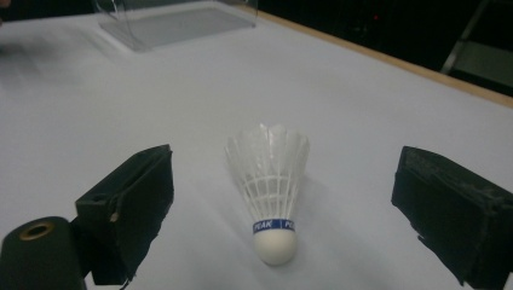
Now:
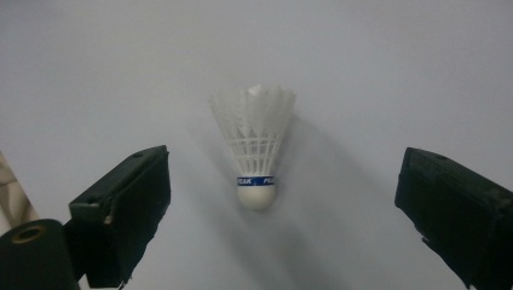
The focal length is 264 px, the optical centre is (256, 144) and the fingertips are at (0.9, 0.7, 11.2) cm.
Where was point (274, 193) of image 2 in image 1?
[295, 245]
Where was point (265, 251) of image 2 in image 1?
out of view
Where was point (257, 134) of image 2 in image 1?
[277, 172]
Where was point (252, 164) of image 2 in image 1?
[271, 207]
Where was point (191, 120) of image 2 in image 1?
[201, 177]
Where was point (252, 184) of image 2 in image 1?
[271, 227]
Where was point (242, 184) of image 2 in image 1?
[260, 229]
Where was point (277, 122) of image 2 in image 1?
[296, 164]
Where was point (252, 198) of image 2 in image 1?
[272, 247]
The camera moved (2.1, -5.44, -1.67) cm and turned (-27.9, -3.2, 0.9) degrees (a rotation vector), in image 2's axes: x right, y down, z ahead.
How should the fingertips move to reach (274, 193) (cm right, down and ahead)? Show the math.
Same point in image 1: (295, 245)
Lens distortion: small
Without the rotation = (295, 245) rotated by (27.9, 3.2, -0.9) degrees = (308, 111)
Parallax in y = 111 - 193 = -82 px
Pixels from centre = 111 - 144 = -33 px
Depth = (focal length * move down - pixels from centre * move ahead) / parallax = (264 * (-5.44) - (-33) * (-1.67)) / (-82) = (-1436.16 - 55.11) / (-82) = -1491.27 / (-82) = 18.2 cm
Right of the camera = (x - centre x) * depth / focal length = (274 - 256) * 18.2 / 264 = 1.2 cm
Down from the camera = (y - centre y) * depth / focal length = (193 - 144) * 18.2 / 264 = 3.4 cm
Offset = (right, down, depth) - fingertips = (1.2, 3.4, 18.2) - (0.9, 0.7, 11.2) = (0.3, 2.7, 7.0) cm
Between the fingers? no
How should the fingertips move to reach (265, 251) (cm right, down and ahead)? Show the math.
Same point in image 1: out of view, so can't triangulate
Depth by eye: about 18.2 cm
Right of the camera = (x - centre x) * depth / focal length = (265 - 256) * 18.2 / 264 = 0.6 cm
Down from the camera = (y - centre y) * depth / focal length = (251 - 144) * 18.2 / 264 = 7.4 cm
Offset = (right, down, depth) - fingertips = (0.6, 7.4, 18.2) - (0.9, 0.7, 11.2) = (-0.3, 6.7, 7.0) cm
Between the fingers? no
